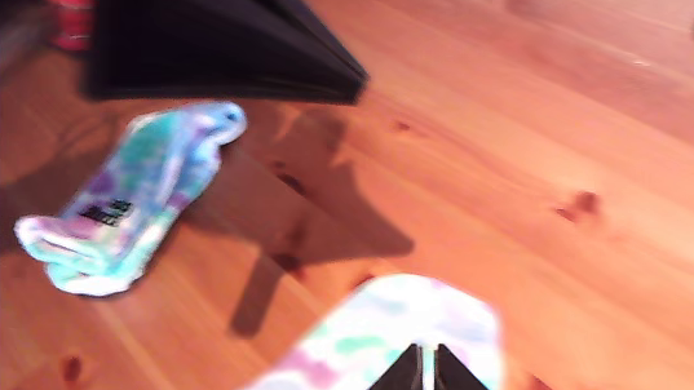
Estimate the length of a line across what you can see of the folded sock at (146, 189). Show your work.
Real size ≈ 17.8 cm
Endpoints: (48, 276), (240, 108)
Size in the image = √((240 - 48)² + (276 - 108)²) = 255 px
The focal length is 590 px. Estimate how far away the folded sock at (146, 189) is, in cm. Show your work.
Depth = focal length × real size / size in the image = 590 × 17.8 / 255 = 41.2 cm
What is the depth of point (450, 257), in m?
0.364
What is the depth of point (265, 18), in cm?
18.3
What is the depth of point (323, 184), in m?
0.416
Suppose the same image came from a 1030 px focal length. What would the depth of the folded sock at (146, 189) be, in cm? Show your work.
Depth = focal length × real size / size in the image = 1030 × 17.8 / 255 = 71.9 cm
